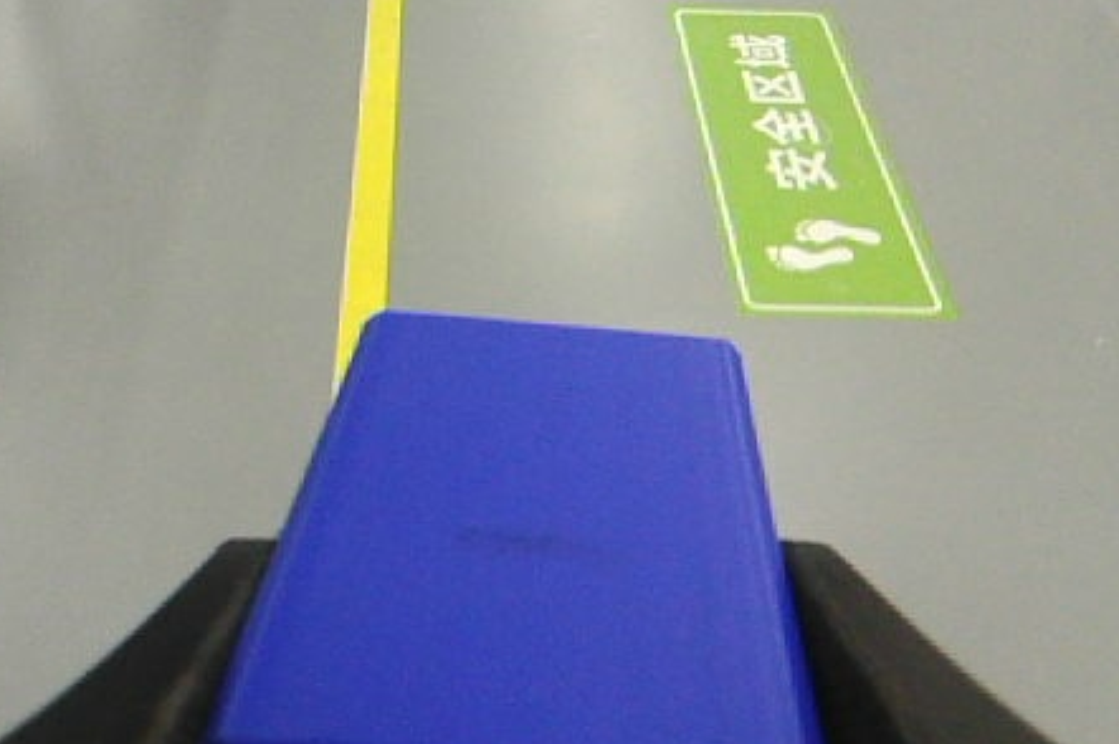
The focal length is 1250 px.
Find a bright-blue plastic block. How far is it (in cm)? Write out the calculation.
Location: (512, 740)
Opposite edges: (243, 636), (797, 646)
Size in pixels = √((797 - 243)² + (646 - 636)²) = 554 px
True size ≈ 4.5 cm
Distance from the camera = focal length × true size / size in pixels = 1250 × 4.5 / 554 = 10.2 cm
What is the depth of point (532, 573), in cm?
11.1
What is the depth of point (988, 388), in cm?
157.4
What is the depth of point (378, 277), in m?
1.64
